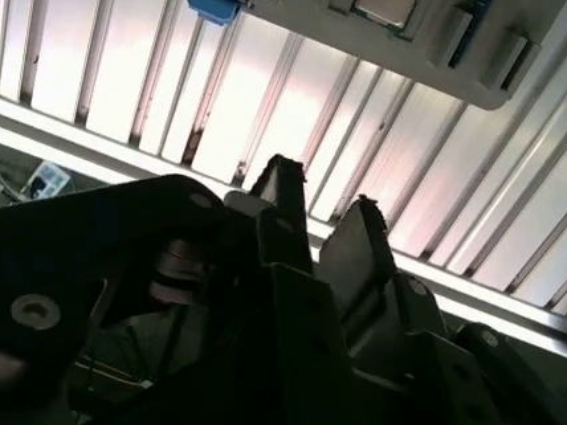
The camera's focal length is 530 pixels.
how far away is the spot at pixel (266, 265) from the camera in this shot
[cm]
approximately 10 centimetres

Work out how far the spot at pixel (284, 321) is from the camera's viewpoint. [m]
approximately 0.08 metres

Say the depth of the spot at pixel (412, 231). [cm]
approximately 41 centimetres

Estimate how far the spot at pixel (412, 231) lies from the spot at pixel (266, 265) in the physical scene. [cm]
approximately 33 centimetres

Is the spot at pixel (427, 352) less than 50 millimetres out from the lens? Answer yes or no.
no

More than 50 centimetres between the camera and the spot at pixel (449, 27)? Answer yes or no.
no

